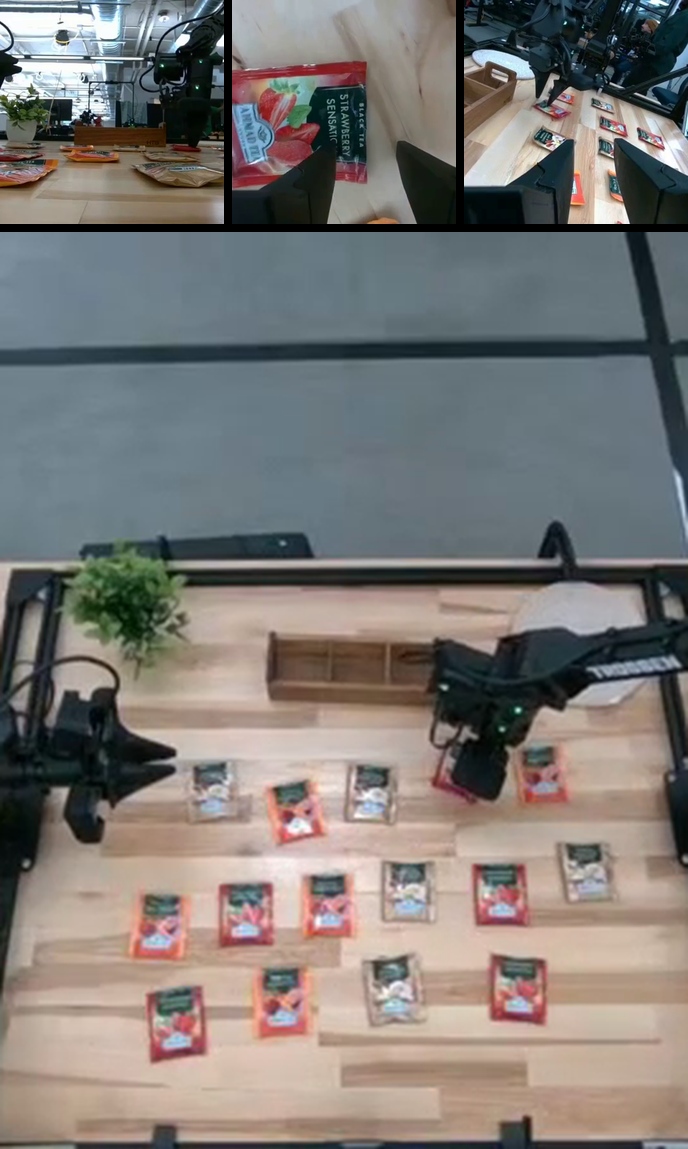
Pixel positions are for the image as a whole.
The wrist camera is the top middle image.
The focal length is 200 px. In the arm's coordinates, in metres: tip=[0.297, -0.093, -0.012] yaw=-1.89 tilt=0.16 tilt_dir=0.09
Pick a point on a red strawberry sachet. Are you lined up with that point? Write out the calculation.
Red strawberry sachet: at (294, 140)
Spot straight below the gripper: (367, 146)
Error right in the picture ≈ -0.039 m
Error up in the picture ≈ 0.004 m
Picture right, in the arm's axes = (cos(yaw), sin(yaw)) = (cos(-1.89), sin(-1.89)) = (-0.314, -0.949)
Picture up, in the arm's axes = (-sin(yaw), cos(yaw)) = (0.949, -0.314)
Move = error right × picture right + error up × picture up = -0.039 × (-0.314, -0.949) + 0.004 × (0.949, -0.314) = (0.016, 0.036) m
Goal = tip + move = (0.297, -0.093) + (0.016, 0.036) = (0.313, -0.057) m
Length of the move = √(0.016² + 0.036²) = 0.039 m
Lined up (within 0.02 m)? 0.039 ≥ 0.02, so no
